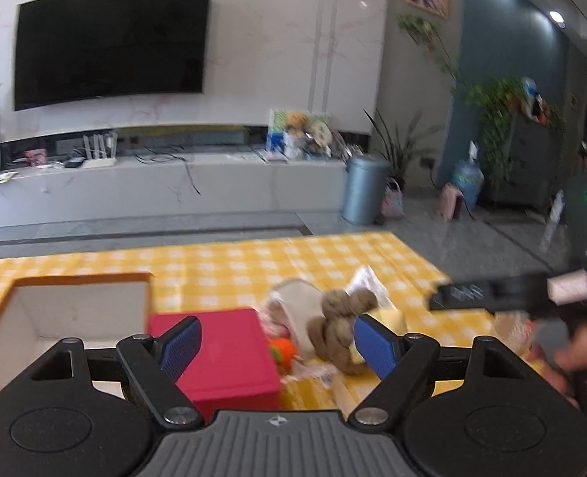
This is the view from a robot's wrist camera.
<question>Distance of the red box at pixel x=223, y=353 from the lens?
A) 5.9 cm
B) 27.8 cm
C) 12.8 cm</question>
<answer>B</answer>
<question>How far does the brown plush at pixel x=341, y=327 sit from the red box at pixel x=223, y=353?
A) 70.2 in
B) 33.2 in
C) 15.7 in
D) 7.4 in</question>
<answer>D</answer>
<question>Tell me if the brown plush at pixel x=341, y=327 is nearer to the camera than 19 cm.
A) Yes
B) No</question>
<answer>B</answer>
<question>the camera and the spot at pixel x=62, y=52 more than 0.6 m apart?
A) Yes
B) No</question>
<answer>A</answer>
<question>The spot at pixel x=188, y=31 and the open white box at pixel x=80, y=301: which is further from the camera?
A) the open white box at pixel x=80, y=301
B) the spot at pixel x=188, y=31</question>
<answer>B</answer>
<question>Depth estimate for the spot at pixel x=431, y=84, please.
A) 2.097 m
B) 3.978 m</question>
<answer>A</answer>
